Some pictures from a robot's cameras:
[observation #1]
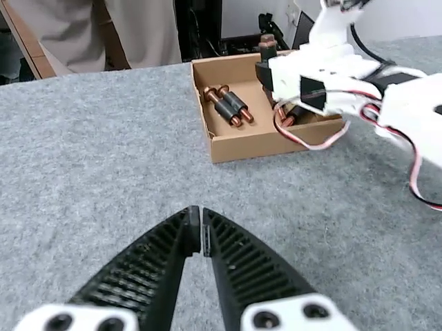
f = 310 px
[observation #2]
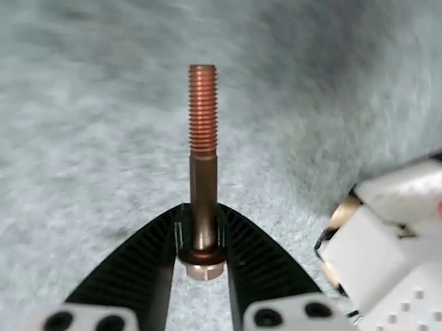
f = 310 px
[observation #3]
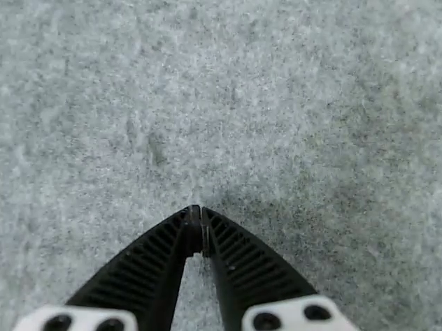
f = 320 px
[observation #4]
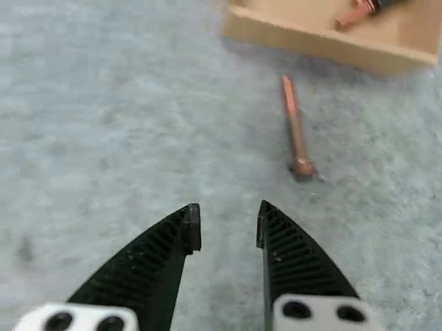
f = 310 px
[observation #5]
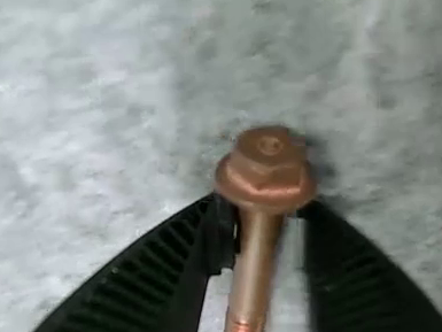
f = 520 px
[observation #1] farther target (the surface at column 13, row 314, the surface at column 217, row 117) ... surface at column 217, row 117
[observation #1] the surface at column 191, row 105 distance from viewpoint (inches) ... 17.1
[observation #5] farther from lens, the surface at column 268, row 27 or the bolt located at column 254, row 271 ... bolt located at column 254, row 271
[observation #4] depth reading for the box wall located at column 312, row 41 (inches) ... 8.4
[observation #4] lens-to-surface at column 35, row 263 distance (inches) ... 8.3
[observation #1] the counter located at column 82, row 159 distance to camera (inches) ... 15.2
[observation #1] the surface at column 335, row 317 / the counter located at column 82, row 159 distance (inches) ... 14.4
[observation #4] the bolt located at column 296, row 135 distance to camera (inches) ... 9.2
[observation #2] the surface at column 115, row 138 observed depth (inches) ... 6.7
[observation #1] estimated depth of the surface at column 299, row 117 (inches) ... 14.2
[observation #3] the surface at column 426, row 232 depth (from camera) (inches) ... 5.7
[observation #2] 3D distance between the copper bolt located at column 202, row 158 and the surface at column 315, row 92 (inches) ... 3.7
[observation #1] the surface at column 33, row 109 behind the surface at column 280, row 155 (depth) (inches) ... 3.9
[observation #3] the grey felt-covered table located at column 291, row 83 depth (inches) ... 6.2
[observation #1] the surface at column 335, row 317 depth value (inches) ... 2.9
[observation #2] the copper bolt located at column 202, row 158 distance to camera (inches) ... 4.4
